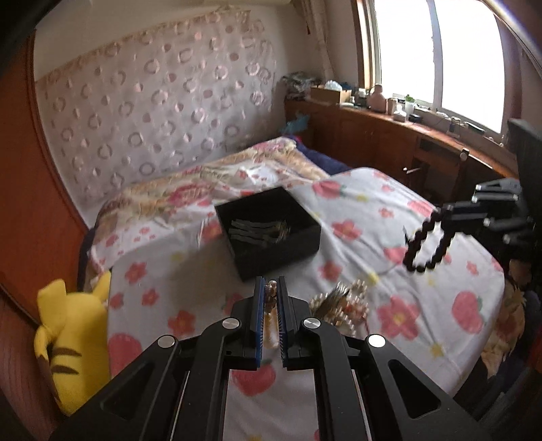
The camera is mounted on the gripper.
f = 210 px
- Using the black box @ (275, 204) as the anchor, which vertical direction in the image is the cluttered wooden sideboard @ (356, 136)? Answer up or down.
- up
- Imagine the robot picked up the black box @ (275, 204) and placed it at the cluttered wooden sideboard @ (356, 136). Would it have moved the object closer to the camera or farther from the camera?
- farther
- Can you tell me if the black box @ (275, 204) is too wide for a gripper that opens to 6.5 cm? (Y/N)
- Y
